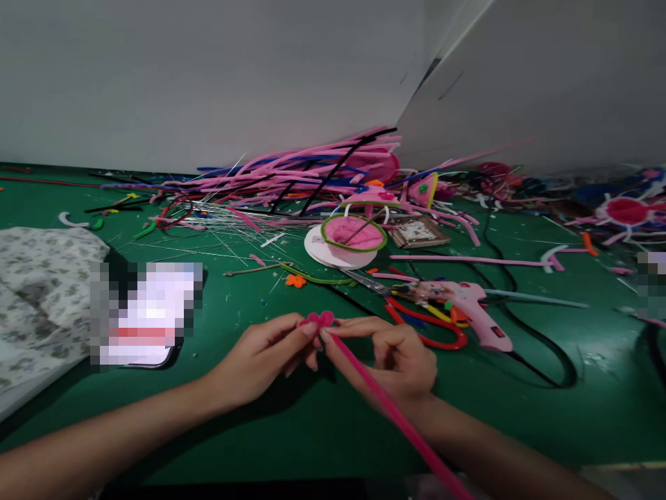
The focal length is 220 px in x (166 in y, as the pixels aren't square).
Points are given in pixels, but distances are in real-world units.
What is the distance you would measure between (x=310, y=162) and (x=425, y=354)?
1.438 feet

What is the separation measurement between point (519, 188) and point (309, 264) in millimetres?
689

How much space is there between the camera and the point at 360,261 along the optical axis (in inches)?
14.12

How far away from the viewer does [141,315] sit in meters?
0.26

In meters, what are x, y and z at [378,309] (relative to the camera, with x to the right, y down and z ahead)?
(0.058, 0.107, 0.315)

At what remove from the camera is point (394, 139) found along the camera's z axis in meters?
0.44

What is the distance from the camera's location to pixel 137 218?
0.31 metres

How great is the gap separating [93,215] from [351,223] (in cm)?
44.6

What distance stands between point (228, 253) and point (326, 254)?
157mm

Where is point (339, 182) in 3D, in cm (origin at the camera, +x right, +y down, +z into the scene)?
(1.2, -20.8, 52.4)

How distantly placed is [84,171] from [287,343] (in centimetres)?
62.9

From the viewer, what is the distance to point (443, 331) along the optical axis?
12.44 inches

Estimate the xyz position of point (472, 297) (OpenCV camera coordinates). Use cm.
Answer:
(17.3, 8.1, 33.1)

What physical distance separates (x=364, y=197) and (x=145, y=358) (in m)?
0.42

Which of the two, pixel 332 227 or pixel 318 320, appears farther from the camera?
pixel 332 227

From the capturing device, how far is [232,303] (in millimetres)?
260

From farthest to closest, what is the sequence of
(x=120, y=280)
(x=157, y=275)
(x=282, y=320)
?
(x=157, y=275), (x=120, y=280), (x=282, y=320)

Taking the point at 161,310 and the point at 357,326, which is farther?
the point at 161,310

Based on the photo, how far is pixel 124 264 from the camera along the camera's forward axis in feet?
0.78

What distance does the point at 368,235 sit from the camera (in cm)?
36.9

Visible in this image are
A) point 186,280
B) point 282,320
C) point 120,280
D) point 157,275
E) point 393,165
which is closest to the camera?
point 282,320

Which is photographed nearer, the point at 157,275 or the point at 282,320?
the point at 282,320

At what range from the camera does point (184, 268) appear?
1.048 ft
